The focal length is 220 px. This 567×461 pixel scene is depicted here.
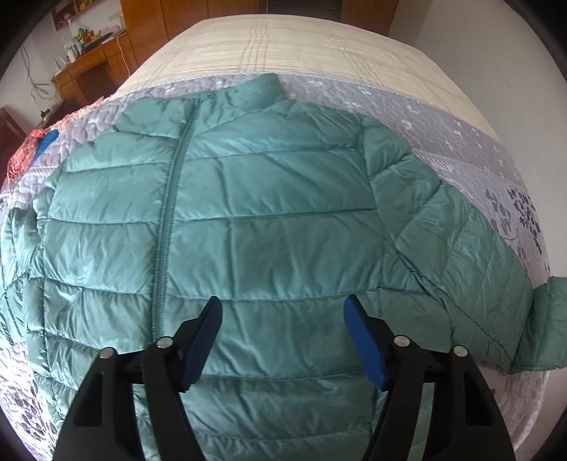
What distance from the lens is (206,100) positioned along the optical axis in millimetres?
201

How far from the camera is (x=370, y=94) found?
0.881ft

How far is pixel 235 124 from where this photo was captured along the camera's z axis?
18.6 centimetres

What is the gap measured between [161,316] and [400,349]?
0.141 metres

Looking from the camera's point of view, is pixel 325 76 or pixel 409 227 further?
pixel 325 76

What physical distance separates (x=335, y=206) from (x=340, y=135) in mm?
74

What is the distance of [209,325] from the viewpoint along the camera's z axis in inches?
3.58

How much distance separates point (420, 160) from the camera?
180mm

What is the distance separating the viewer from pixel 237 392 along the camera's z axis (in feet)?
0.369

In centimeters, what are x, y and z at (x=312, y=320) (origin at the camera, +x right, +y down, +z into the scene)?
(2.0, 5.2, 13.5)

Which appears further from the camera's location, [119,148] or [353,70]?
[353,70]

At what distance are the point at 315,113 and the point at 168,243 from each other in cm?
17.9

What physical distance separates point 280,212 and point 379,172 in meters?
0.102

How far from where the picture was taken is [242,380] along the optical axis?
11.7 centimetres

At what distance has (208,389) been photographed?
111 mm

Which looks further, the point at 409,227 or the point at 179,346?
the point at 409,227

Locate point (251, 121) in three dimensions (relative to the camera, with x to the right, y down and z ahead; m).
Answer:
(-0.030, -0.115, 0.186)

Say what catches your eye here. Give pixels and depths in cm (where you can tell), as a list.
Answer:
- grey leaf-patterned bedspread (461,142)
- cream striped sheet (301,46)
- teal quilted puffer jacket (269,220): 15.7 cm
- cluttered desk (89,60)
- white wall (496,53)
